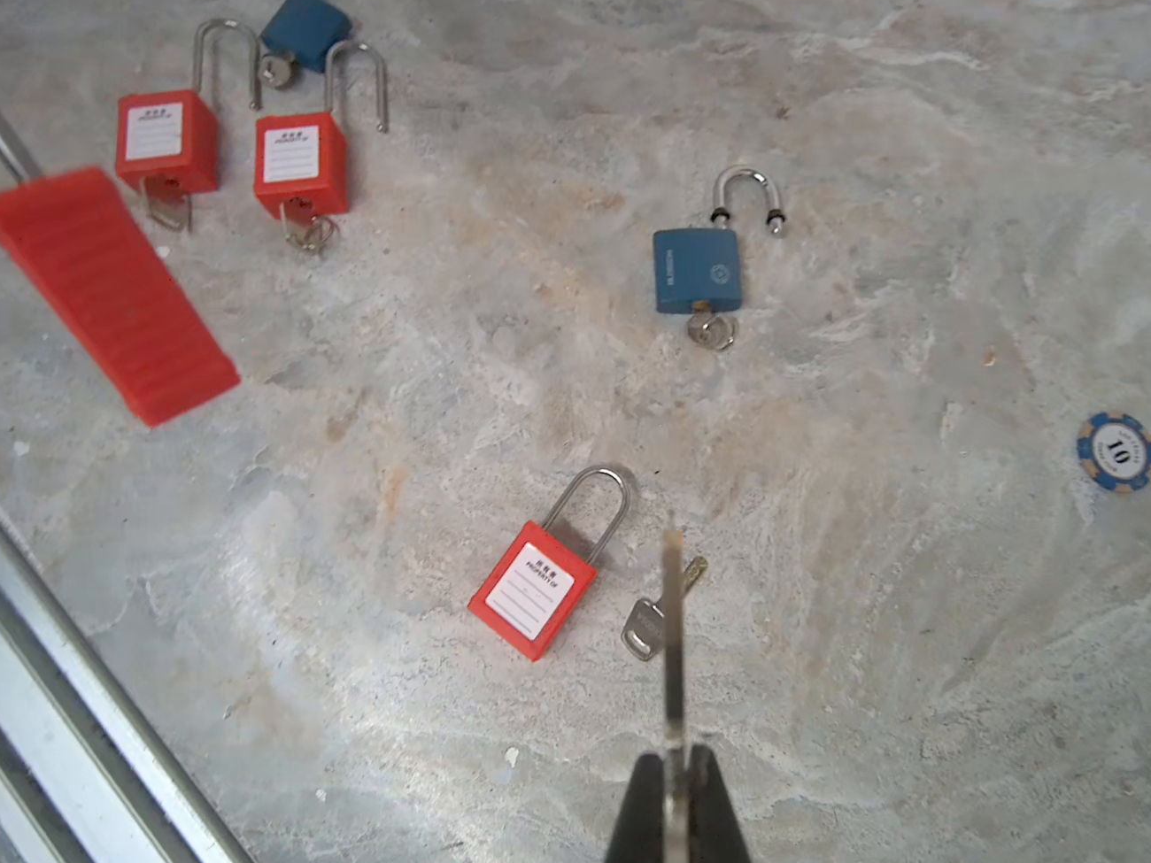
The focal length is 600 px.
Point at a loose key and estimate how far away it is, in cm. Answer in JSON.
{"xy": [643, 627], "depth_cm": 28.2}
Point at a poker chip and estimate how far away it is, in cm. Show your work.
Position in the image: (1116, 452)
Edges: (1098, 486), (1132, 418)
Size in pixels = √((1132 − 1098)² + (486 − 418)²) = 76 px
Real size ≈ 4.1 cm
Depth = focal length × real size / size in pixels = 600 × 4.1 / 76 = 32.4 cm
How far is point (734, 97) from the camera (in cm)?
35.5
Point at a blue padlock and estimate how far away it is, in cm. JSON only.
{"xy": [696, 269], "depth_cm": 30.9}
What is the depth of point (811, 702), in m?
0.278
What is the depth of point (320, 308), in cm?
31.4
